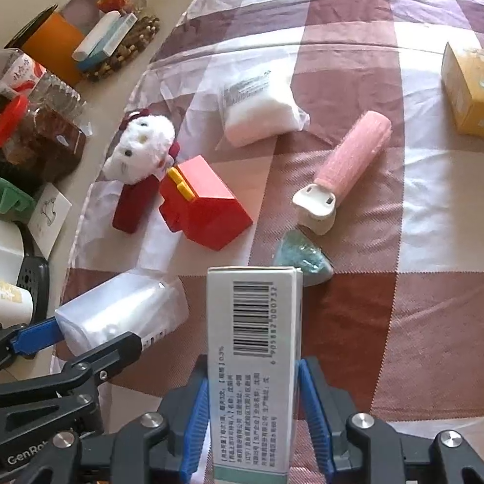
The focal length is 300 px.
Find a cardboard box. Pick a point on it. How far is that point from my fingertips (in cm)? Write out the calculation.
Where the fingertips would meet: pixel (257, 365), depth ≈ 12.9 cm
Cardboard box: pixel (252, 304), depth ≈ 10.0 cm
Ahead = object depth - fingertip depth = 10.0 - 12.9 = -2.9 cm
Right of the fingertips ≈ -0.2 cm
Down from the fingertips ≈ -3.0 cm
Total distance = √(ahead² + right² + down²) = √((-2.9)² + (-0.2)² + (-3.0)²) = 4.2 cm
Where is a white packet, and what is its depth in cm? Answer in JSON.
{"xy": [146, 304], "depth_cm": 19.0}
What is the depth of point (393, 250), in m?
0.192
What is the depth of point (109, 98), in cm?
34.2
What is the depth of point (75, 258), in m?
0.291
